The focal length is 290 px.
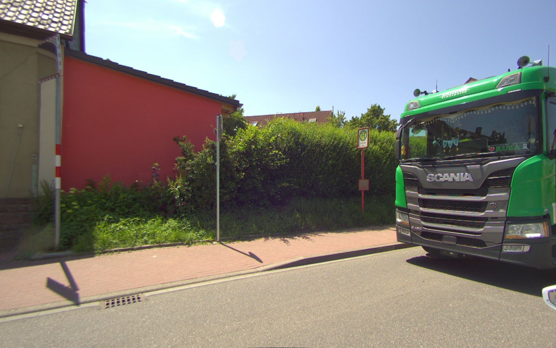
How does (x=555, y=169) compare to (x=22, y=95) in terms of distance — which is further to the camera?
(x=22, y=95)

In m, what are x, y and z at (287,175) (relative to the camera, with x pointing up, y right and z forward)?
(0.02, 0.23, 9.06)

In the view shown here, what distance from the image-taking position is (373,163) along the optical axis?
1036 cm

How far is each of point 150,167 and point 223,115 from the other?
3.11m

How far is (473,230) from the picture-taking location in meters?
4.86

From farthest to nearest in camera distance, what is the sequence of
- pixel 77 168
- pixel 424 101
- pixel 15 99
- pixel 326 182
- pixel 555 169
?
pixel 326 182
pixel 77 168
pixel 15 99
pixel 424 101
pixel 555 169

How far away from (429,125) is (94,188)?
793 centimetres

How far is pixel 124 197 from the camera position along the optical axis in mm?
6990

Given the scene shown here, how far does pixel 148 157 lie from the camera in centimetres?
852

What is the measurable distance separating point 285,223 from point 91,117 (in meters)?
5.96

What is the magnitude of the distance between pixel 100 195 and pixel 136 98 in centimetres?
307

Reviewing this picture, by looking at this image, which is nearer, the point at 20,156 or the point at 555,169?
the point at 555,169

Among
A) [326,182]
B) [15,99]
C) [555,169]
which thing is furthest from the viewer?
[326,182]

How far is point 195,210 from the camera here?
7379mm

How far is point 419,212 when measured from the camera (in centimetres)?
589

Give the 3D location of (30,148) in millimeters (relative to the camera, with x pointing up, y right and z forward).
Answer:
(641, -5987, 6834)

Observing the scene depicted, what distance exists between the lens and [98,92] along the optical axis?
7853mm

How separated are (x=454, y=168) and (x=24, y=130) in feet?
30.9

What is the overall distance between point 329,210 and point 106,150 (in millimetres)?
6531

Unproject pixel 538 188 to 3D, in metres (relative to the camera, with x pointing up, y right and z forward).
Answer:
(-0.18, 3.78, 4.18)

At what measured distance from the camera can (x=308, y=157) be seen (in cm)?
897

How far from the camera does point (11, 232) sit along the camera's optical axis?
663 cm
